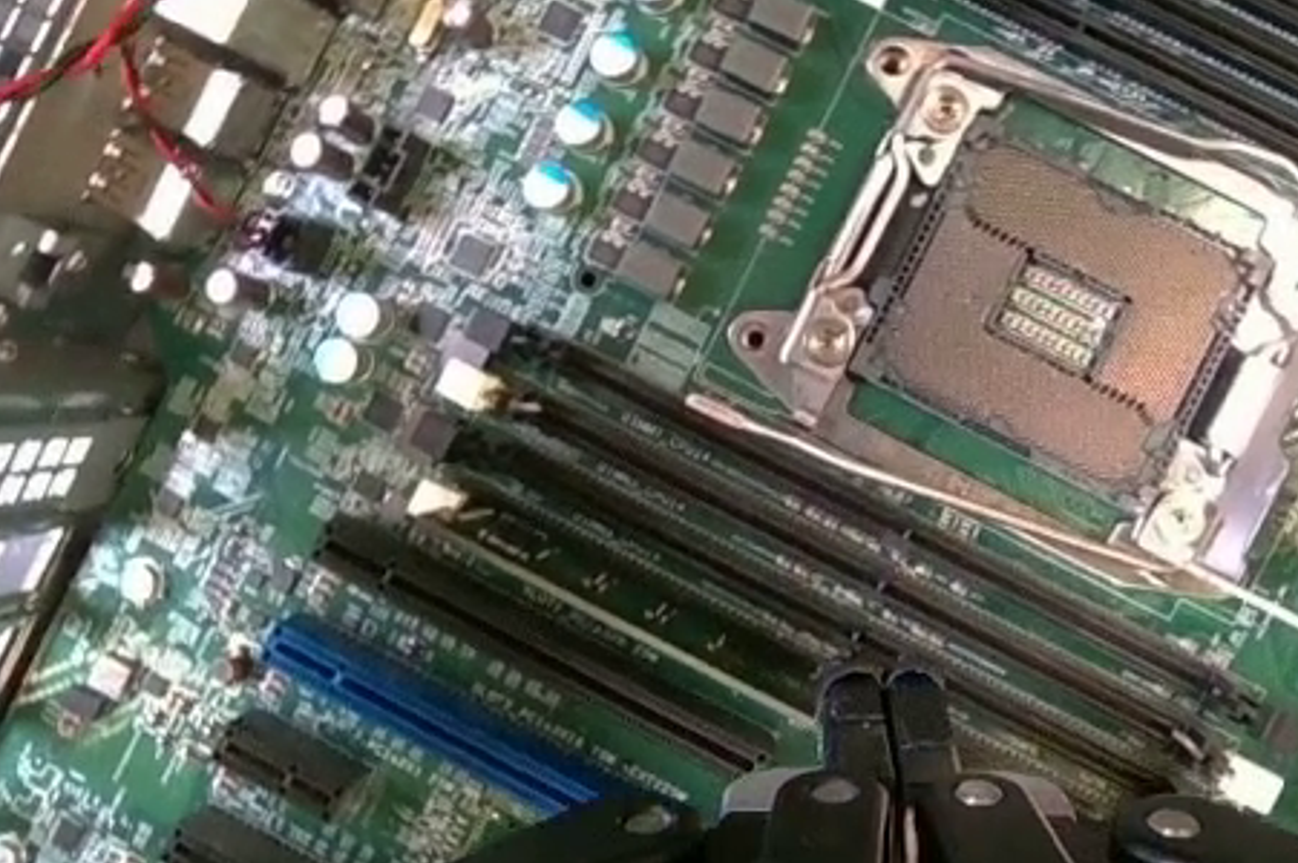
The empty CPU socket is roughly 5.8 centimetres across.
